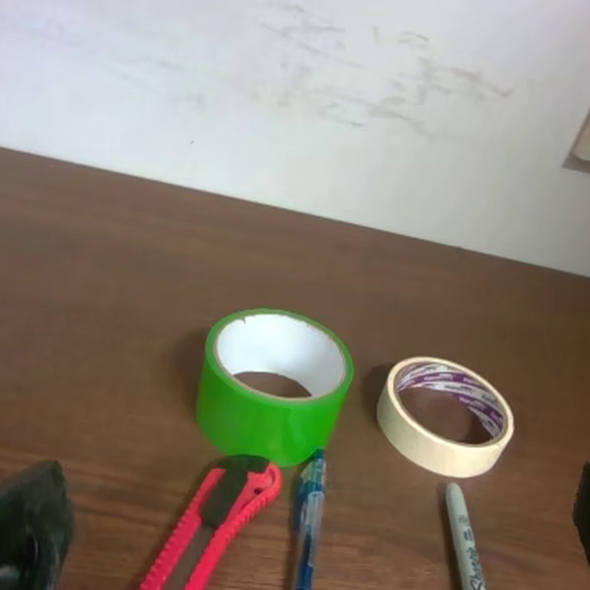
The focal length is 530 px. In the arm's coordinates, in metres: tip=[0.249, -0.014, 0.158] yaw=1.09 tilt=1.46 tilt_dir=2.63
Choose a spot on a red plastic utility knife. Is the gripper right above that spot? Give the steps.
Red plastic utility knife: pixel (240, 489)
Spot straight below the gripper: below the picture
Error right in the picture: about -0.008 m
Error up in the picture: about 0.122 m
Picture right, in the arm's axes = (cos(yaw), sin(yaw)) = (cos(1.09), sin(1.09)) = (0.462, 0.887)
Picture up, in the arm's axes = (-sin(yaw), cos(yaw)) = (-0.887, 0.462)
Move = error right * picture right + error up * picture up = -0.008 * (0.462, 0.887) + 0.122 * (-0.887, 0.462) = (-0.112, 0.049) m
New position = tip + move = (0.249, -0.014) + (-0.112, 0.049) = (0.137, 0.035) m
Length of the move = sqrt((-0.112)^2 + 0.049^2) = 0.122 m
Lined up (within 0.02 m)? 0.122 >= 0.02, so no
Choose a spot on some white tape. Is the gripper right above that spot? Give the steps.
White tape: pixel (458, 459)
Spot straight below the gripper: below the picture
Error right in the picture: about 0.121 m
Error up in the picture: about 0.167 m
Picture right, in the arm's axes = (cos(yaw), sin(yaw)) = (cos(1.09), sin(1.09)) = (0.462, 0.887)
Picture up, in the arm's axes = (-sin(yaw), cos(yaw)) = (-0.887, 0.462)
Move = error right * picture right + error up * picture up = 0.121 * (0.462, 0.887) + 0.167 * (-0.887, 0.462) = (-0.092, 0.184) m
New position = tip + move = (0.249, -0.014) + (-0.092, 0.184) = (0.157, 0.170) m
Length of the move = sqrt((-0.092)^2 + 0.184^2) = 0.206 m
Lined up (within 0.02 m)? 0.206 >= 0.02, so no
